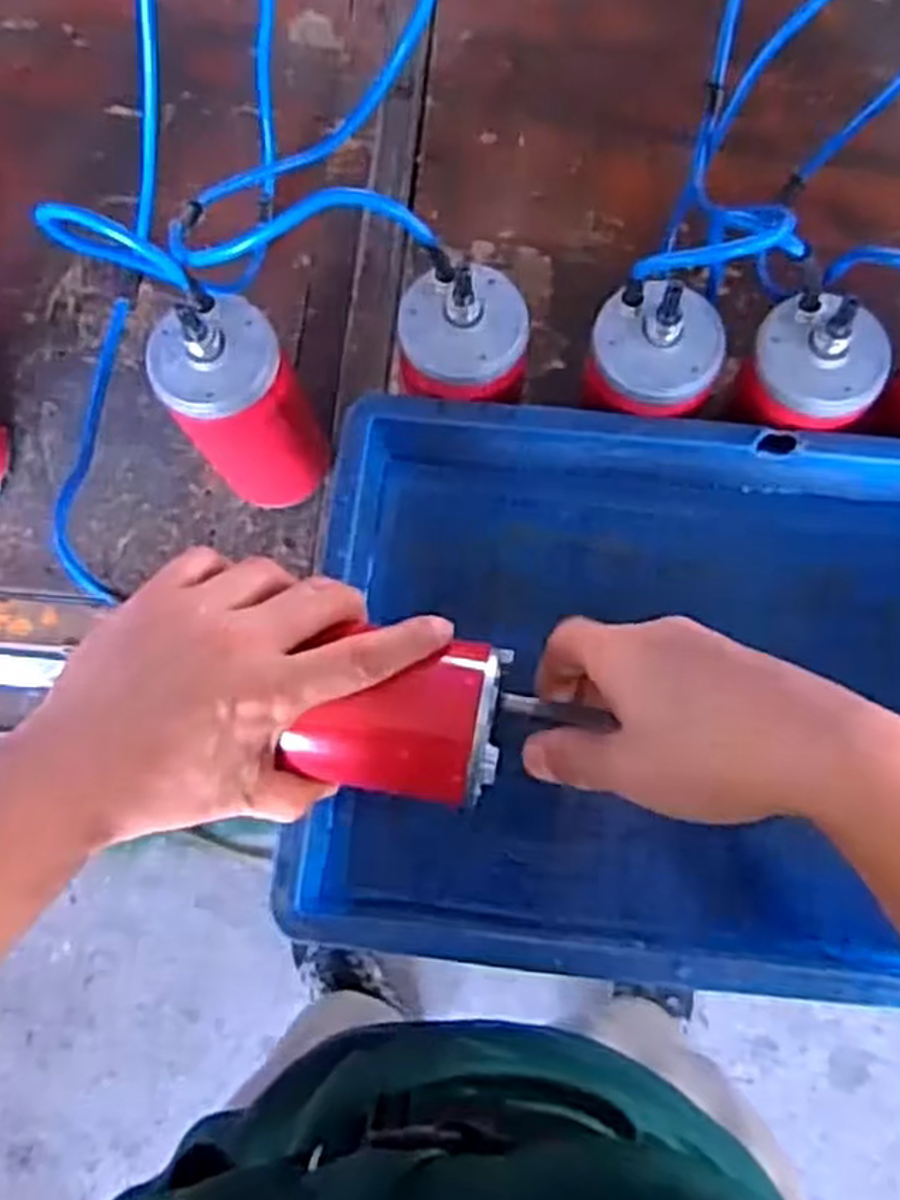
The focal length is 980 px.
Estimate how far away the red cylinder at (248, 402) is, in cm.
61.1
